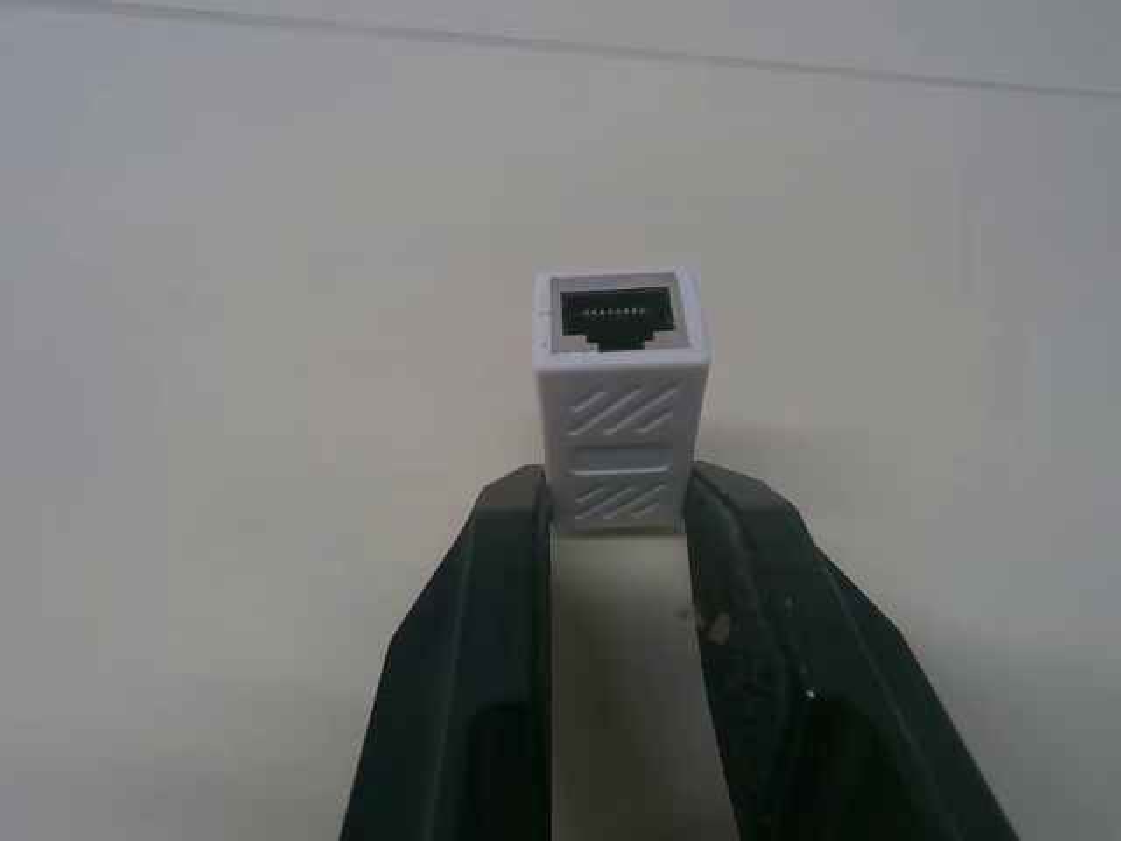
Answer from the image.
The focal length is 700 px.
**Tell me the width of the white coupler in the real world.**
In reality, the white coupler is 2.0cm wide.

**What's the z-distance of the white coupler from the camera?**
The camera depth at the white coupler is 8.4cm.

